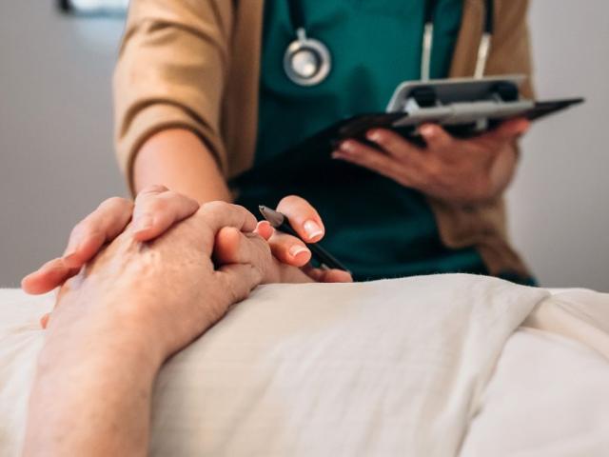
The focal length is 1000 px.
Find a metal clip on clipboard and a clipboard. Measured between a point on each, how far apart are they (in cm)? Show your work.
Metal clip on clipboard: at (459, 102), depth ≈ 77.4 cm
Clipboard: at (405, 121), depth ≈ 75.2 cm
Gap in the image plane ≈ 4.7 cm
Depth gap = 77.4 - 75.2 = 2.2 cm
Total distance = √(gap in the image plane² + depth gap²) = √(4.7² + 2.2²) = 5.2 cm
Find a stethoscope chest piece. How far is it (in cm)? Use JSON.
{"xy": [306, 60], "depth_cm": 86.8}
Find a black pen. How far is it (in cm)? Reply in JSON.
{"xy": [288, 229], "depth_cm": 62.4}
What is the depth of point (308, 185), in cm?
84.9
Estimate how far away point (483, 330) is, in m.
0.475
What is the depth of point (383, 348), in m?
0.466
